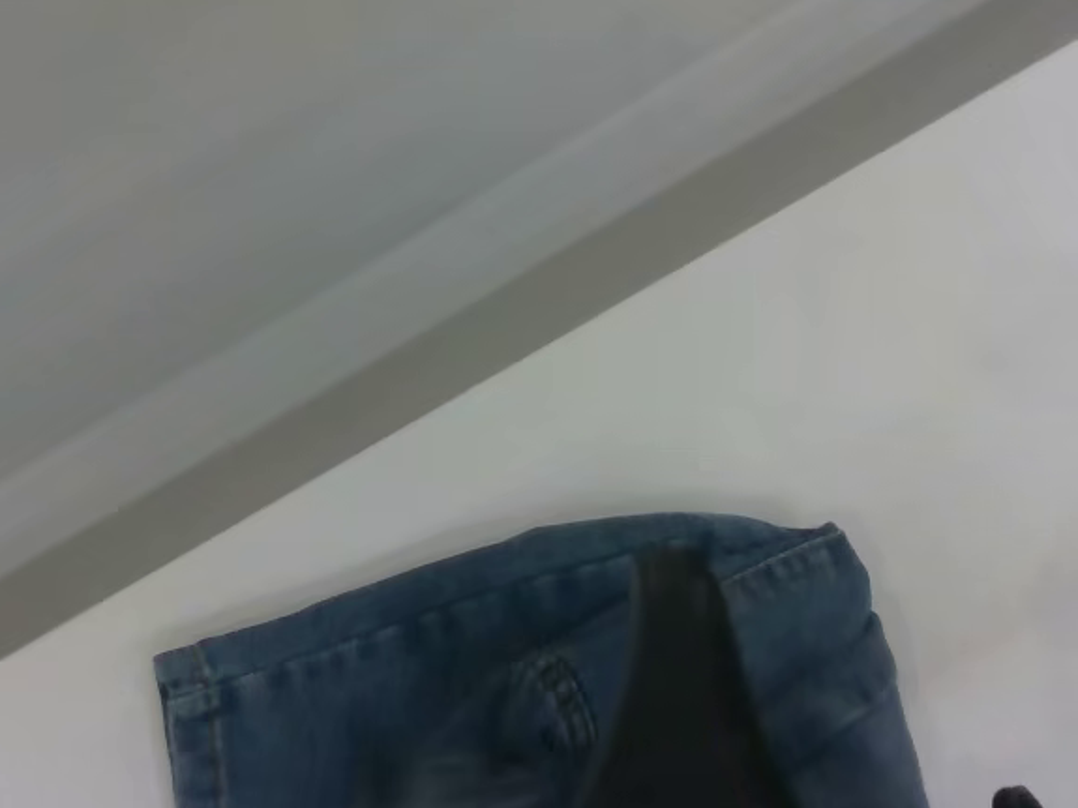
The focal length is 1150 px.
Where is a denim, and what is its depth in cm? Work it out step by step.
Pixel: (454, 685)
Endpoints: (156, 662), (893, 662)
Apparent size = 893 - 156 = 737 px
Real size: about 29.2 cm
Depth = focal length * real size / apparent size = 1150 * 29.2 / 737 = 45.6 cm
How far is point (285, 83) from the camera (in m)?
0.396
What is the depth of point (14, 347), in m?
0.430
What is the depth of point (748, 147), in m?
0.561
